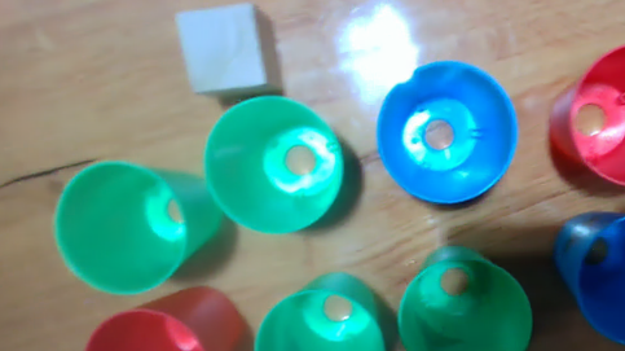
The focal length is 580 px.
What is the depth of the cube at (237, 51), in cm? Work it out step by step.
Real size ≈ 5.8 cm
Endpoints: (184, 59), (275, 46)
Size in the image = √((275 - 184)² + (59 - 46)²) = 92 px
Distance from the camera = focal length · real size / size in the image = 580 · 5.8 / 92 = 36.6 cm
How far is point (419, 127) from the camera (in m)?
0.41
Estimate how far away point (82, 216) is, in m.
0.35
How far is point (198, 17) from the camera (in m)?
0.35
